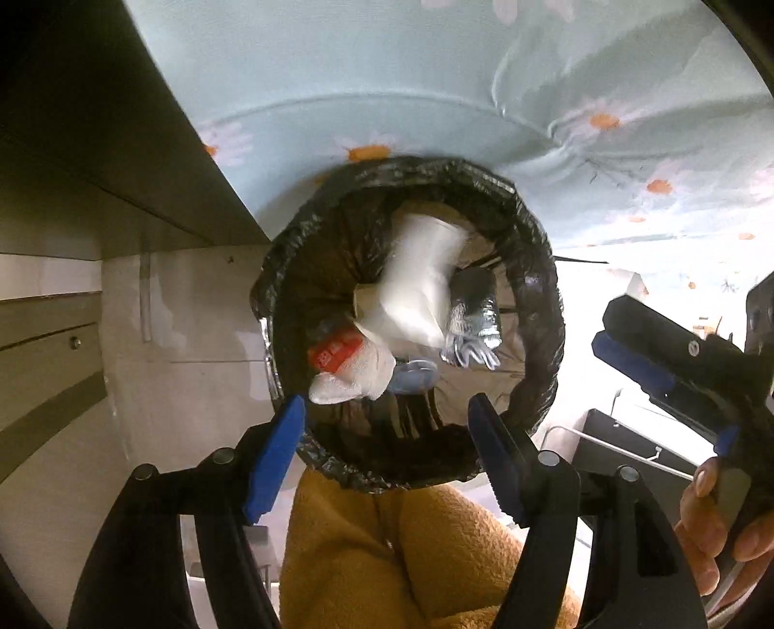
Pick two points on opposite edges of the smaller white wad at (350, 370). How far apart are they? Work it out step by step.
Real size ≈ 5.9 cm
Edge pixels: (346, 328), (354, 399)
Size in pixels = √((354 - 346)² + (399 - 328)²) = 71 px
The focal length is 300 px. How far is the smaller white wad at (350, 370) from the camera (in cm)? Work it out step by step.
Distance = focal length · real size / size in pixels = 300 · 5.9 / 71 = 24.9 cm
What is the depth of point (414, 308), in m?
0.239
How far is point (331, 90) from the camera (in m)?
0.083
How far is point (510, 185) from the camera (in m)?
0.189
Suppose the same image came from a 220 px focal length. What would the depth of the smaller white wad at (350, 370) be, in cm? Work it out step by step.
Distance = focal length · real size / size in pixels = 220 · 5.9 / 71 = 18.3 cm
